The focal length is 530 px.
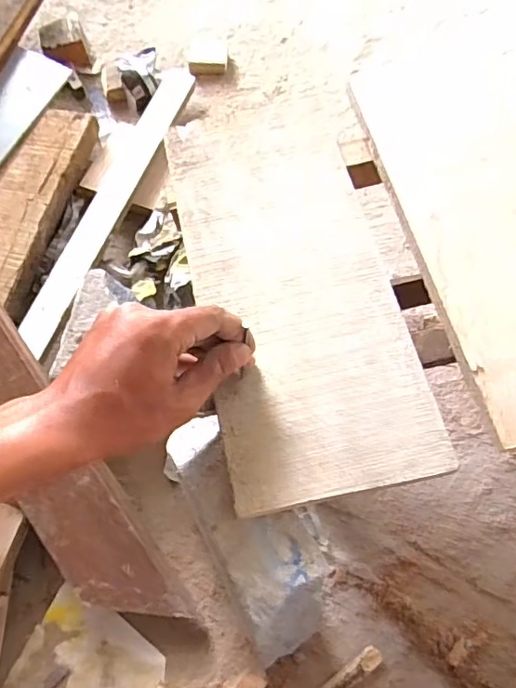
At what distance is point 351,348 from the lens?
37.5cm

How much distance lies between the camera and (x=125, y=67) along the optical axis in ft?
2.41

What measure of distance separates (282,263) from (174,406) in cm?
15.8

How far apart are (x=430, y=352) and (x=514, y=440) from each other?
0.08 metres

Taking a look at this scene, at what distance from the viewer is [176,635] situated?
1.630ft

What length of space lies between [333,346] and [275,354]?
4.1 cm

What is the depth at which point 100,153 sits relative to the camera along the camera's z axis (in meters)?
0.71

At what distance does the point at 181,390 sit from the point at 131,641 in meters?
0.33

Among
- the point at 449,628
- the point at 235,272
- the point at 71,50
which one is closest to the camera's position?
the point at 235,272

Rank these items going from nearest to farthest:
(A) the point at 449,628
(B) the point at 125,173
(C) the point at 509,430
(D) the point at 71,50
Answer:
(C) the point at 509,430, (A) the point at 449,628, (B) the point at 125,173, (D) the point at 71,50

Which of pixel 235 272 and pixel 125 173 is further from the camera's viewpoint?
pixel 125 173

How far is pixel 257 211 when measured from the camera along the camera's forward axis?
43.3 centimetres

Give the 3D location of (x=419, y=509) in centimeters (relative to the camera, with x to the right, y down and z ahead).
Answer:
(16.4, 16.9, 53.3)

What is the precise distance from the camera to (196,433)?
415 mm

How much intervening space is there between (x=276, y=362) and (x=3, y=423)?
0.18 meters

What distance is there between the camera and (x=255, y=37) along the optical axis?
798mm

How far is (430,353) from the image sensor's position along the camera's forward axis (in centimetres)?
39.3

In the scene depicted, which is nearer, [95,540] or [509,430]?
[509,430]

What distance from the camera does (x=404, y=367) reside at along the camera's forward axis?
367mm

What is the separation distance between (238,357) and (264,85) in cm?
55.8

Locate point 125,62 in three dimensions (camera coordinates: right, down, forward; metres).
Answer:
(-0.178, -0.377, 0.739)

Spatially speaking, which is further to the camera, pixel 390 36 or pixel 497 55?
pixel 390 36

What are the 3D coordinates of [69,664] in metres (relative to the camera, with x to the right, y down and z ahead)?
(-0.181, 0.308, 0.488)
